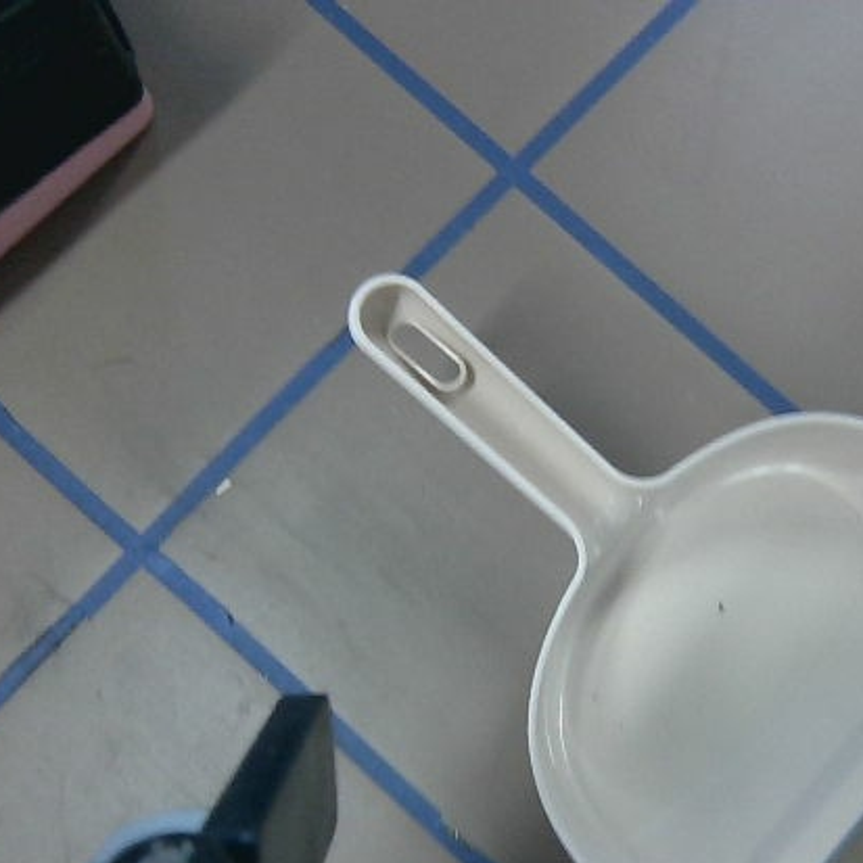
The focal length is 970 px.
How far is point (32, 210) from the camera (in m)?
0.425
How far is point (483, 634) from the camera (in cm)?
41.9
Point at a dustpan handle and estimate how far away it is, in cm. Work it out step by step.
Pixel: (406, 333)
Endpoints: (359, 288), (618, 528)
Span in the image = √((618 - 359)² + (528 - 288)²) = 353 px
True span ≈ 15.8 cm
Depth = focal length × true span / span in the image = 970 × 15.8 / 353 = 43.4 cm
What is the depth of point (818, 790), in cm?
40.2
